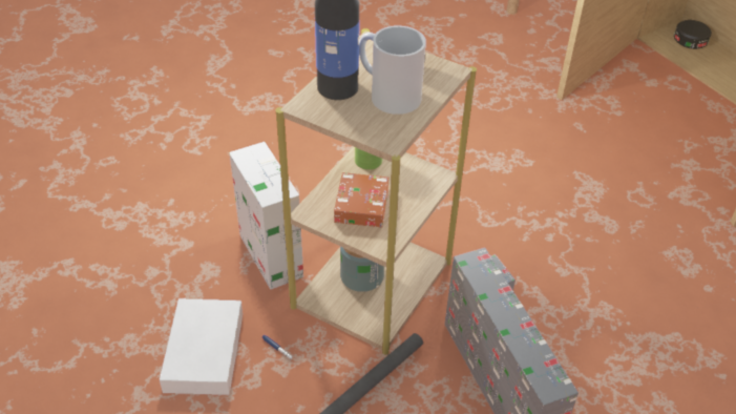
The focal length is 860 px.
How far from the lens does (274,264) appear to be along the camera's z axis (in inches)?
58.78

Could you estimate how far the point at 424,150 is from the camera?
5.927 feet

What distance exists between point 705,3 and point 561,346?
1.10m

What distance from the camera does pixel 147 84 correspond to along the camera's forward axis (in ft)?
6.39

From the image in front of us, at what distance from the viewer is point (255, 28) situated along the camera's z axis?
2.11 m

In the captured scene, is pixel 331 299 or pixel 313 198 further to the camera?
pixel 331 299

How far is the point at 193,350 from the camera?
1395 mm

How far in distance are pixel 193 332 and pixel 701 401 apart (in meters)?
0.84

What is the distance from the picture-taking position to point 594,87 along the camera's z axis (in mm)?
1974

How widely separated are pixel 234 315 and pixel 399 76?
0.53 m

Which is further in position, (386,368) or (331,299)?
(331,299)

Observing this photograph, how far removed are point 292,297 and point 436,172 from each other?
0.33 metres

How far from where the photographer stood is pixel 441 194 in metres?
1.39

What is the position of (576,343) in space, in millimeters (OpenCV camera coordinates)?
(359, 234, 1461)

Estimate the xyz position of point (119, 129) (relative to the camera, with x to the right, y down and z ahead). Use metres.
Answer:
(-0.527, -0.163, 1.835)

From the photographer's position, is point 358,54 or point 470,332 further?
point 470,332

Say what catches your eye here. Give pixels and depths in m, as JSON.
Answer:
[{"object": "bottle", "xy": [337, 28], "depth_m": 1.132}, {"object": "box", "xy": [265, 212], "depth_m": 1.398}, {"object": "mug", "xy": [395, 70], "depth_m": 1.145}]

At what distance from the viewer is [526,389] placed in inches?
47.68
